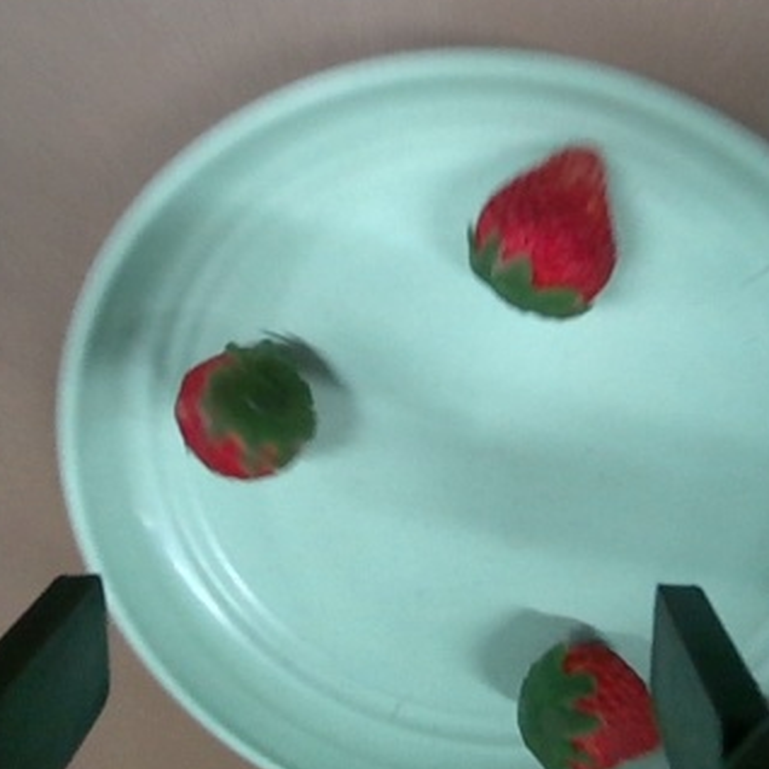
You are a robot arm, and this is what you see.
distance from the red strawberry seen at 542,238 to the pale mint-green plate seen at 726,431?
72 mm
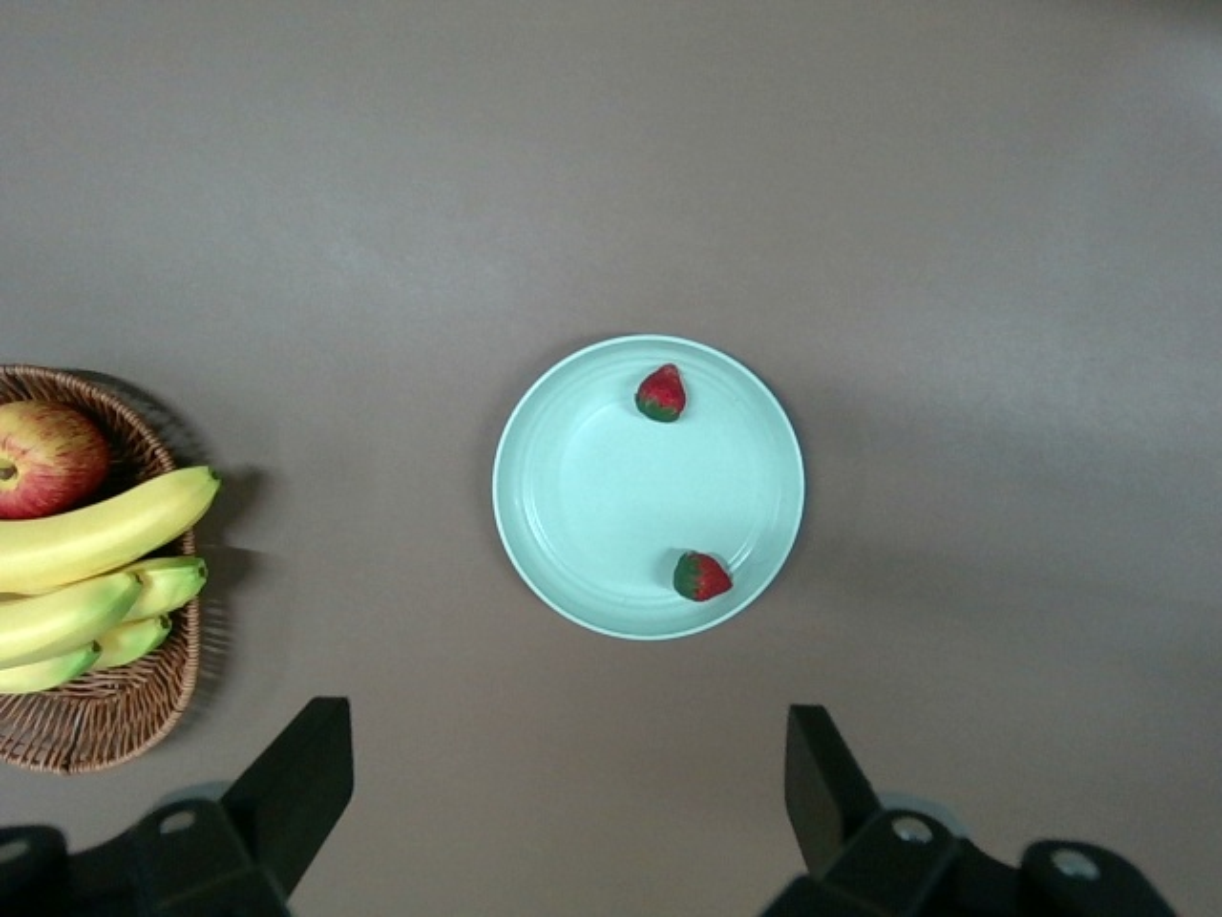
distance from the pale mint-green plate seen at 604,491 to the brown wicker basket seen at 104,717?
393 mm
